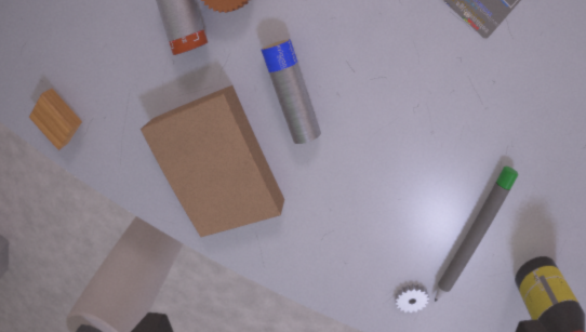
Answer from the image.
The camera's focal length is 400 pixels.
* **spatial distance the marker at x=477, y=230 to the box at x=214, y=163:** 8.5 inches
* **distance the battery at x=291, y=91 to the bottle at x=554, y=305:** 10.7 inches
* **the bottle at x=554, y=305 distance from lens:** 10.7 inches
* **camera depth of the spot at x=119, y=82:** 11.7 inches
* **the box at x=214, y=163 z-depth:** 11.4 inches
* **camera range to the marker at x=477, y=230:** 12.0 inches
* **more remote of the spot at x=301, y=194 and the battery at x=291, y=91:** the spot at x=301, y=194
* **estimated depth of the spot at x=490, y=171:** 11.5 inches
